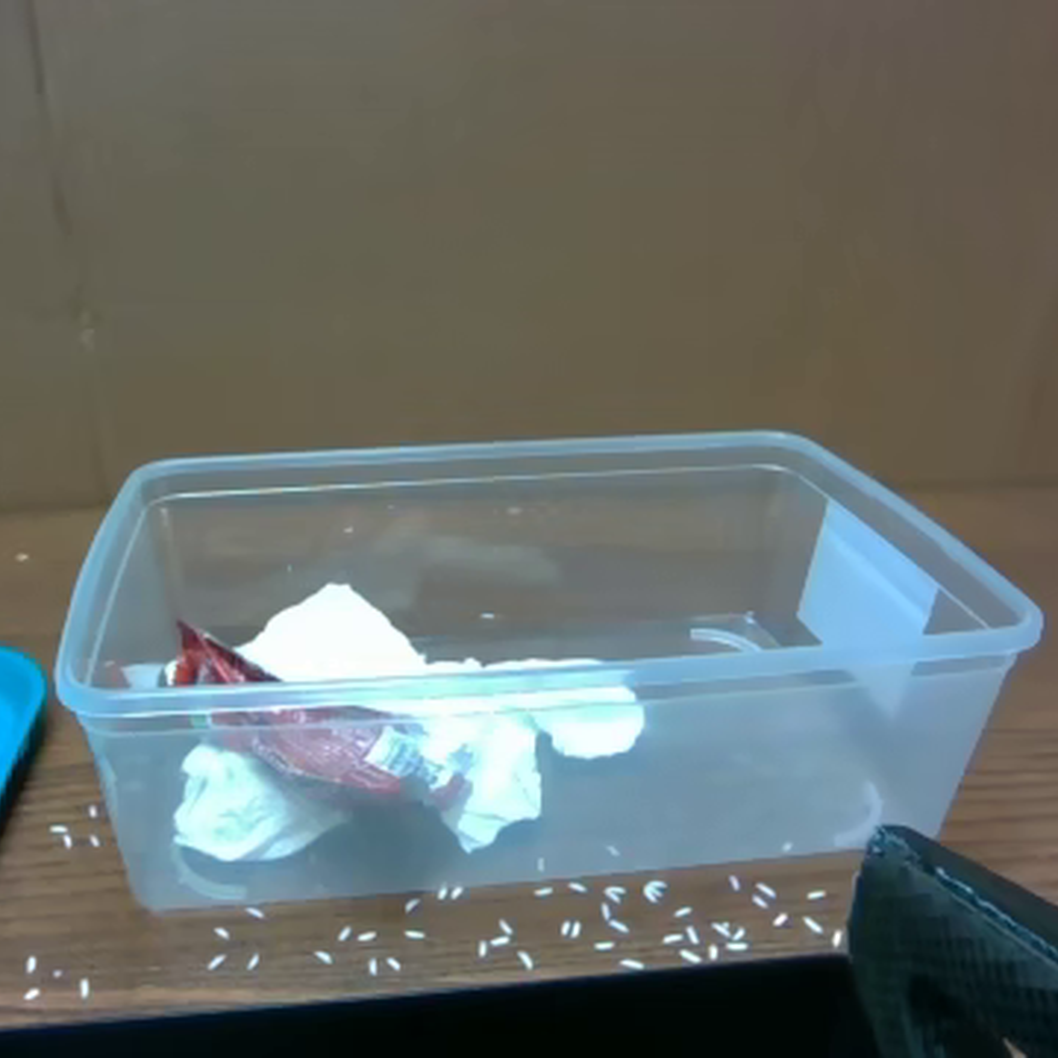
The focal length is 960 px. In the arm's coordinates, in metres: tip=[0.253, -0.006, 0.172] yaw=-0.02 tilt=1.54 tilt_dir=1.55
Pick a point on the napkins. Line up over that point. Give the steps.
Napkins: pixel (315, 648)
Going straight down, the gripper lands: below the picture
Gap right in the picture: about -0.039 m
Gap up in the picture: about 0.295 m
Picture right, in the arm's axes = (cos(yaw), sin(yaw)) = (cos(-0.02), sin(-0.02)) = (1.000, -0.020)
Picture up, in the arm's axes = (-sin(yaw), cos(yaw)) = (0.020, 1.000)
Move = gap right * picture right + gap up * picture up = -0.039 * (1.000, -0.020) + 0.295 * (0.020, 1.000) = (-0.033, 0.296) m
Target = tip + move = (0.253, -0.006) + (-0.033, 0.296) = (0.220, 0.290) m
Length of the move = sqrt((-0.033)^2 + 0.296^2) = 0.298 m
Lined up before the move (within 0.02 m)? 0.298 >= 0.02, so no
